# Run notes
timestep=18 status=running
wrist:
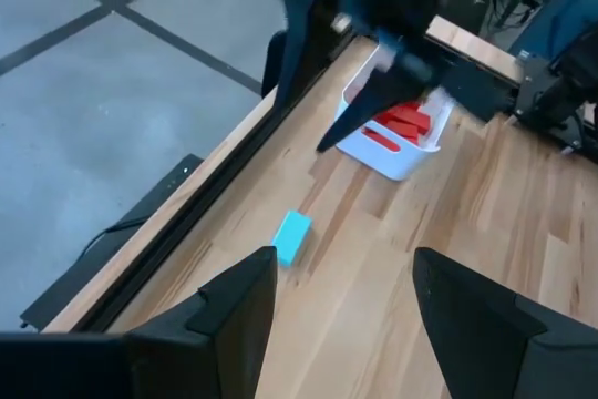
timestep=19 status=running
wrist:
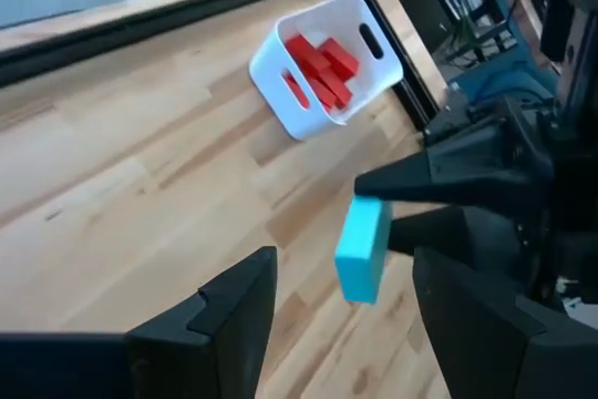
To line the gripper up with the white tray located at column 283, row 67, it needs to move 0.052 meters to the left.
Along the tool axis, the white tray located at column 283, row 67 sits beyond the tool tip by 0.344 meters.
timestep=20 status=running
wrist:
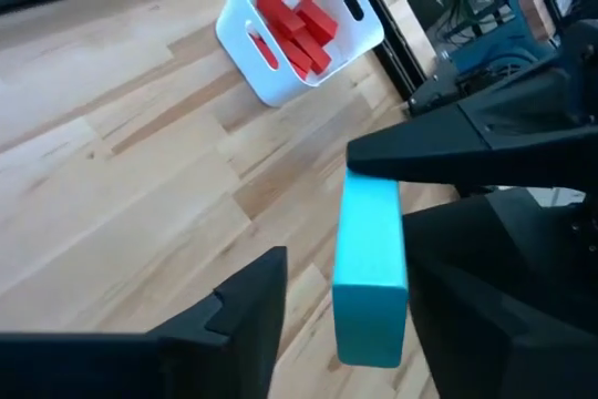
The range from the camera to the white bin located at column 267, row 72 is 0.407 meters.
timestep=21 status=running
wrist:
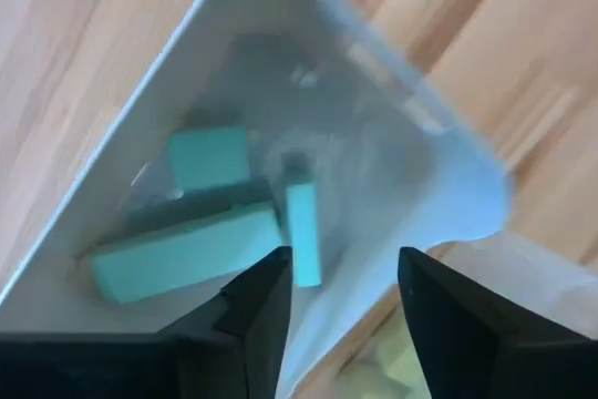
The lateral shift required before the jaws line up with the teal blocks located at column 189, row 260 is 0.082 meters to the left.
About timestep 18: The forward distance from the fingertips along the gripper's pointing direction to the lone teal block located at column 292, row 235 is 0.273 meters.
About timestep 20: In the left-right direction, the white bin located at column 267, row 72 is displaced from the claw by 0.070 meters to the left.
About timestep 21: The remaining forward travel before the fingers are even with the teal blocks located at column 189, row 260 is 0.078 meters.
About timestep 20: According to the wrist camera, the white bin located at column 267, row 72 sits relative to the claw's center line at 0.056 meters up.
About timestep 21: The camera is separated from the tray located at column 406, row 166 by 0.219 meters.
